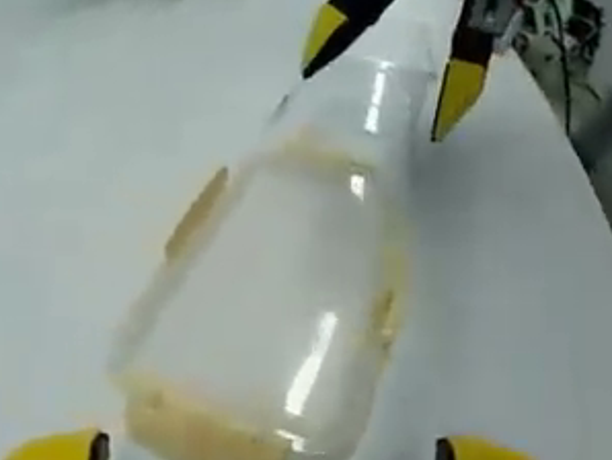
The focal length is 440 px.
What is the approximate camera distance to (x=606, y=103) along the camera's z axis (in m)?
0.37

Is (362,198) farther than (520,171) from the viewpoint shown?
No

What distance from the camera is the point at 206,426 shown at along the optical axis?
14.1 centimetres

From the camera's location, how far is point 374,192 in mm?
273

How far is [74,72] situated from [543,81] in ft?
11.68

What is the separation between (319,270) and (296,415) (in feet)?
0.26

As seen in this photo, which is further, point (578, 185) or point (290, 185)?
point (578, 185)

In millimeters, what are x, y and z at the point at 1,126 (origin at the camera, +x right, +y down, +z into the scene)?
(-253, -89, 291)

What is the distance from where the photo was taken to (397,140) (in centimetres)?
32.8

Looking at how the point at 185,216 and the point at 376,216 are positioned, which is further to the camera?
the point at 376,216

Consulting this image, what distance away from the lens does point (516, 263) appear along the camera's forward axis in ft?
0.80

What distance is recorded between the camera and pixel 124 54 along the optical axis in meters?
0.41

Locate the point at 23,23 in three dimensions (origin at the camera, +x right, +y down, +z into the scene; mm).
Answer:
(-429, -324, 510)

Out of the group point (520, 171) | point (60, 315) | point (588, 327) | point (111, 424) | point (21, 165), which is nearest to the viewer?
point (111, 424)

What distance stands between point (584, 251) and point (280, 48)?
360 millimetres

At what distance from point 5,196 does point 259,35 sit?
1.144ft

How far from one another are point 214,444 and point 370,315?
0.10m

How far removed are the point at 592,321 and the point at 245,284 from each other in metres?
0.21

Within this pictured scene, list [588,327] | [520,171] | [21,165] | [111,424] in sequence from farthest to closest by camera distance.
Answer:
[520,171], [21,165], [588,327], [111,424]

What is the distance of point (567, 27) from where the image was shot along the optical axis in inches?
124.54

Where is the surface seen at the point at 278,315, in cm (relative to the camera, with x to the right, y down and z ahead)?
(-1.3, 3.9, 19.7)

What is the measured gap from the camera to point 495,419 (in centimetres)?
16.9

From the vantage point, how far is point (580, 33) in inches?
120.93
